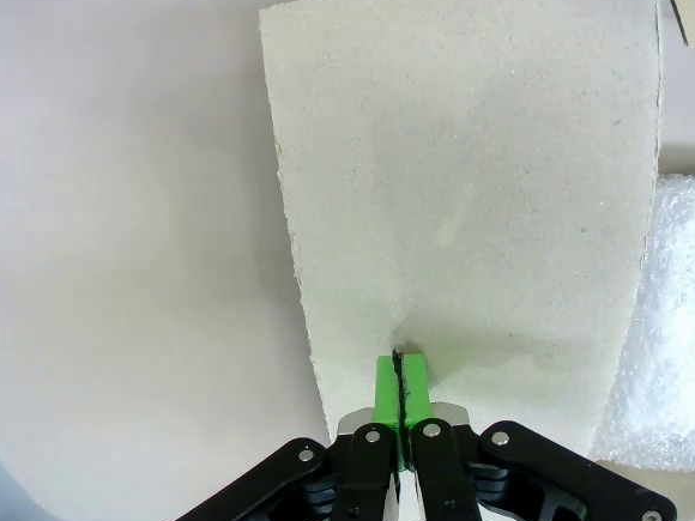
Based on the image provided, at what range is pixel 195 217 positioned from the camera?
20.6 centimetres

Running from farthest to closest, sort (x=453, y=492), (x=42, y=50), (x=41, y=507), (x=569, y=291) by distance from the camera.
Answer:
(x=41, y=507) > (x=42, y=50) > (x=569, y=291) > (x=453, y=492)

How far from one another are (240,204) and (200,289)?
0.179 ft

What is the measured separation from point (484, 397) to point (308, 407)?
0.477ft

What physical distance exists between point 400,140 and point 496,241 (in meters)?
0.040

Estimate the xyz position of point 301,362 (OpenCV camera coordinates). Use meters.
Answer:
(-0.027, 0.059, 0.246)

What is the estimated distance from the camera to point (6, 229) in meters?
0.208

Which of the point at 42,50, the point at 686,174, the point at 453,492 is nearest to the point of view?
the point at 453,492

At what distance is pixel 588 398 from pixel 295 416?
0.612 ft

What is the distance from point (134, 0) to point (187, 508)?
1.253ft

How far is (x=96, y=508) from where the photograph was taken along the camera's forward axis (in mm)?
342

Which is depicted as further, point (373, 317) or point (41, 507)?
point (41, 507)

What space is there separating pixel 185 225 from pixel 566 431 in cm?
19.6

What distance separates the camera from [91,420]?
27.7 cm

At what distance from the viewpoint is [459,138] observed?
11.1cm

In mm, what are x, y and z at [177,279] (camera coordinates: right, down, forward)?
(-91, 10, 222)

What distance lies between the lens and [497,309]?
0.425 feet

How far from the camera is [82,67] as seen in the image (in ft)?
0.559

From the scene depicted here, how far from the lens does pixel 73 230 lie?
20.8 centimetres

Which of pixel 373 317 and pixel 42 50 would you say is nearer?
pixel 373 317

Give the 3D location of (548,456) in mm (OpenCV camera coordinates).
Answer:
(47, 46, 87)

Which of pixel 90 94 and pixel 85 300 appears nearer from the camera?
pixel 90 94

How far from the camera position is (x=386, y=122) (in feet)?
0.377
